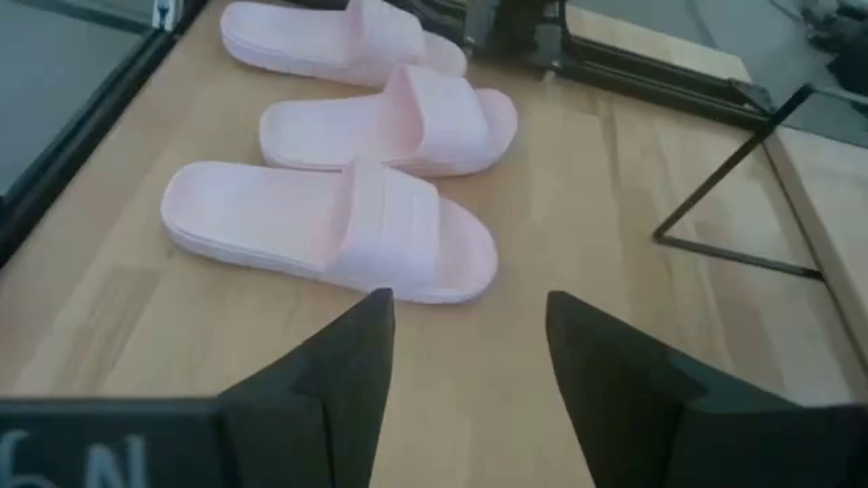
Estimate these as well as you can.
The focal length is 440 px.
From what you can see, is the pink slide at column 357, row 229 narrow enough to fit between fingers opened to 100 millimetres? Answer yes or no.

Yes.

where is the strap at column 389, row 246 relative to the pink slide at column 357, row 229 in camera left/right, up/down, forward/back terms? Measure in millimeters. Use signs: + is right and down and forward.

21, 11, 7

